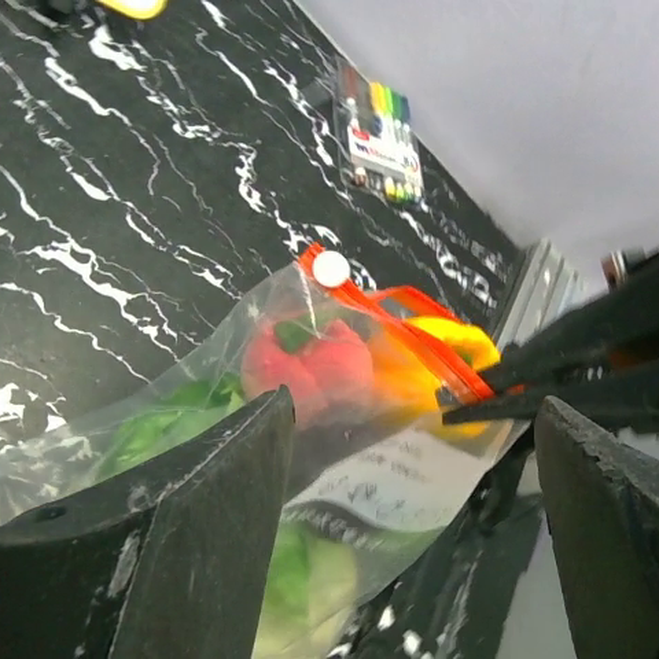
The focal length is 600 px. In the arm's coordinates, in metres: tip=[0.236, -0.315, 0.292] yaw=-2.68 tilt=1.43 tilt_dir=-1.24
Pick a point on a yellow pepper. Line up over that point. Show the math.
Yellow pepper: at (407, 383)
Spot straight below the gripper: (88, 546)
Gap right in the picture ≈ 0.044 m
Gap up in the picture ≈ 0.039 m
Picture right, in the arm's axes = (cos(yaw), sin(yaw)) = (cos(-2.68), sin(-2.68)) = (-0.895, -0.445)
Picture up, in the arm's axes = (-sin(yaw), cos(yaw)) = (0.445, -0.895)
Move = gap right × picture right + gap up × picture up = 0.044 × (-0.895, -0.445) + 0.039 × (0.445, -0.895) = (-0.022, -0.054) m
New position = tip + move = (0.236, -0.315) + (-0.022, -0.054) = (0.214, -0.369) m
Length of the move = √((-0.022)² + (-0.054)²) = 0.058 m
Lined up before the move (within 0.02 m)? 0.058 ≥ 0.02, so no
